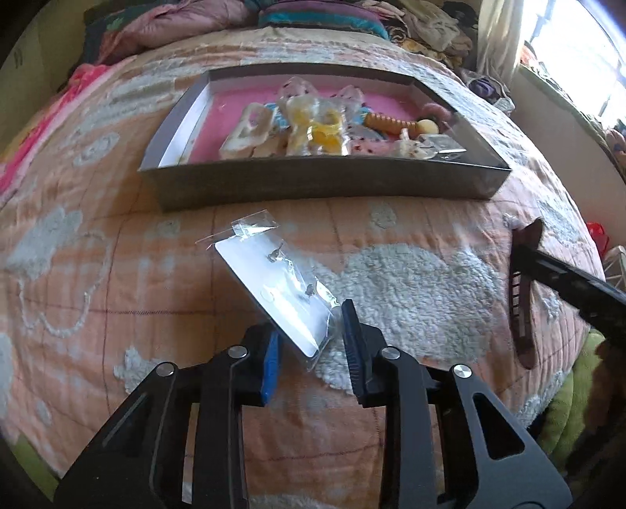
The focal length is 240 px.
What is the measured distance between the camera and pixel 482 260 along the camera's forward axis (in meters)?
0.16

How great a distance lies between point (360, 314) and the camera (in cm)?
12.9

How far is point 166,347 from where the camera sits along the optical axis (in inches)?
4.13

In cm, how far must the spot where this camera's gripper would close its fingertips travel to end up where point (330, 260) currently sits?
3.2

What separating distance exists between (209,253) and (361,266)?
3.60 inches

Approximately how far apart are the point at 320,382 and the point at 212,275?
0.269ft

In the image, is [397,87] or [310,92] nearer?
[310,92]

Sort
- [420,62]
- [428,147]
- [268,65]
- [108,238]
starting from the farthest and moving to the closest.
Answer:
[420,62] → [268,65] → [428,147] → [108,238]

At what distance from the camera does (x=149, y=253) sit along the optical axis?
0.423 ft

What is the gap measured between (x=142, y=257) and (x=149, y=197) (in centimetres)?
5.5

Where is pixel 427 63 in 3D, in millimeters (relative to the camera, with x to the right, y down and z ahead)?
(343, -558, 501)

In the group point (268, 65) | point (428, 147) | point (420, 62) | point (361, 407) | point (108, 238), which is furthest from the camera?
point (420, 62)

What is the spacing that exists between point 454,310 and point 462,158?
0.16m

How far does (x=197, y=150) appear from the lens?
0.19 metres

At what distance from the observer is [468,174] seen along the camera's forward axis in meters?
0.16

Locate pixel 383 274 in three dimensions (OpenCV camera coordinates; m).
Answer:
(0.043, 0.015, 0.143)

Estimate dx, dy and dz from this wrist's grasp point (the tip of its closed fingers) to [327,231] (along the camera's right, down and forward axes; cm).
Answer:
(0.9, -4.6, 2.1)

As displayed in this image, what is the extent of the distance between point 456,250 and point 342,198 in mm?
94

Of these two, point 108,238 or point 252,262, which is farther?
point 108,238

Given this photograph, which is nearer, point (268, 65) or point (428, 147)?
point (428, 147)

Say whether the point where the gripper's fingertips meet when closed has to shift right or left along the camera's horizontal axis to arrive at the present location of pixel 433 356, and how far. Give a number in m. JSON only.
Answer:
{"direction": "right", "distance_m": 0.071}

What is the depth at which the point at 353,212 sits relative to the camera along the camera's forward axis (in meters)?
0.16

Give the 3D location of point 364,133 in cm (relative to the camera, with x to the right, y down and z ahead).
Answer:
(4.3, -9.6, 18.0)

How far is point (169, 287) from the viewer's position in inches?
4.75

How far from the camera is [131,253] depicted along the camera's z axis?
12.7cm

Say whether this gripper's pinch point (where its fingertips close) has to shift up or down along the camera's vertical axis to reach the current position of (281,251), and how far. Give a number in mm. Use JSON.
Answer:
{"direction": "up", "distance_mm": 34}

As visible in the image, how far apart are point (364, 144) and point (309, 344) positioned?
152mm
